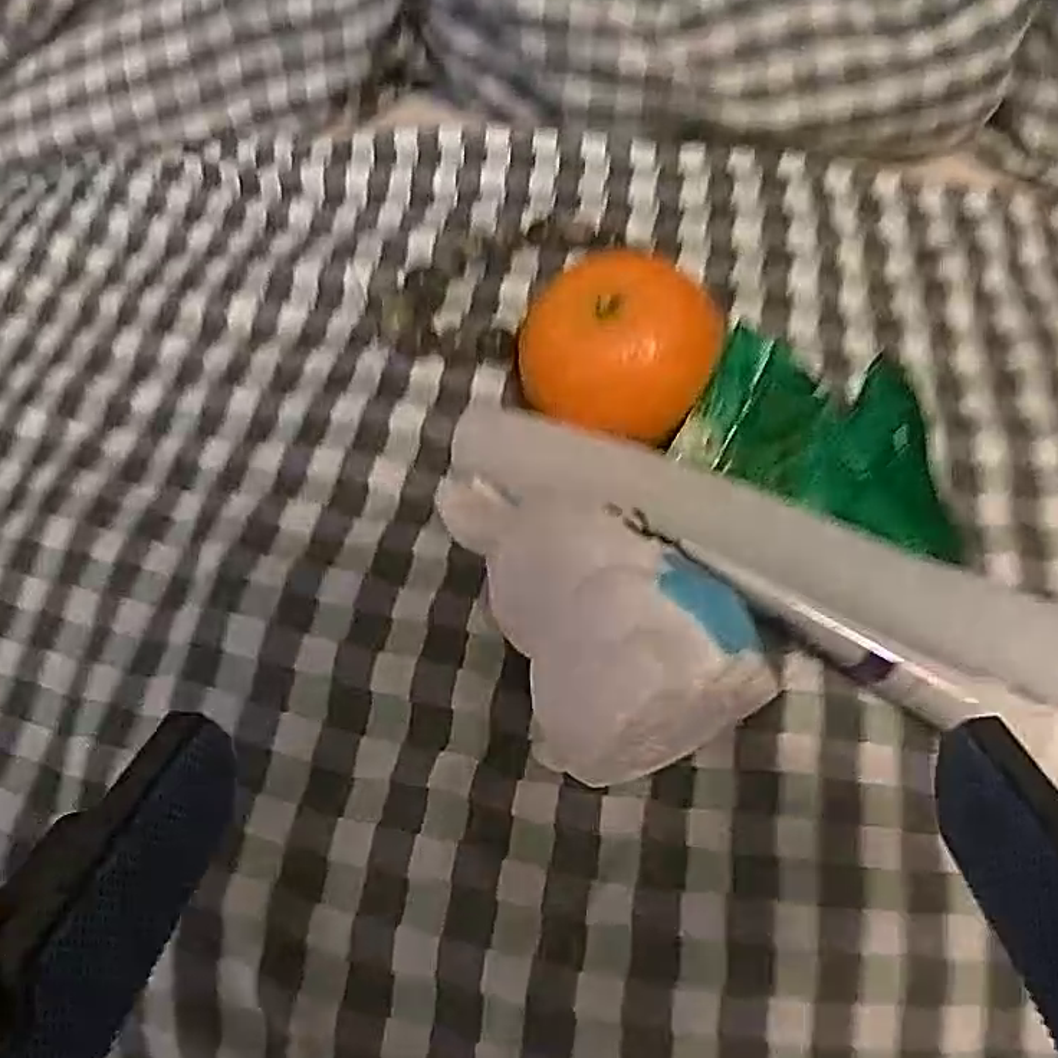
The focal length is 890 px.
**Which way must the green wrapper at <820, 440> move to reach the white tissue pack at <618, 641>, left or right?
[A] right [B] left**
[B] left

**in this photo, which way does the pen at <870, 659> have to slide to end up at the white tissue pack at <618, 641>: right or left?
[A] right [B] left**
[B] left

**Do you think the white tissue pack at <618, 641> is narrow enough for the gripper fingers if they open to 8 cm?
[A] No [B] Yes**
[B] Yes

**For the long white tube at <848, 584>, the stationary target, which direction must the white tissue pack at <618, 641> be moved horizontally in the image?
[A] right [B] left**
[A] right

